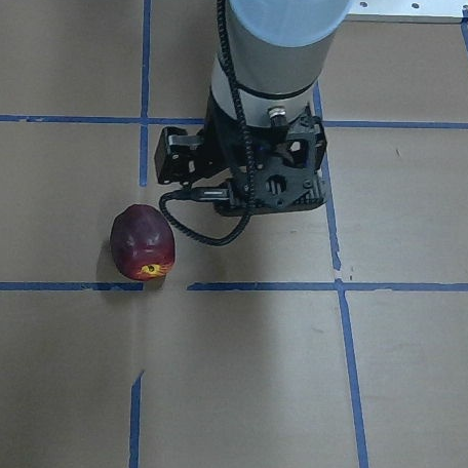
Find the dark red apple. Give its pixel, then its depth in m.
(142, 238), 0.804 m
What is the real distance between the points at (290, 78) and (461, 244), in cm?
52.3
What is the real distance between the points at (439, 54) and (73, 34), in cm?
53.7
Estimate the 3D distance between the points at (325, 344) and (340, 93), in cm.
36.5
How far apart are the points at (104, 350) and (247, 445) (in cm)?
19.0
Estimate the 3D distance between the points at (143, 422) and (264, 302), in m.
0.195
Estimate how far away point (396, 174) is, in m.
0.946
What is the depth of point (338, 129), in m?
0.984
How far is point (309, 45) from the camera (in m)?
0.447
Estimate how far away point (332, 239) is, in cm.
89.9
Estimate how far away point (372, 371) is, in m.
0.815
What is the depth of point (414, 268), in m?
0.881
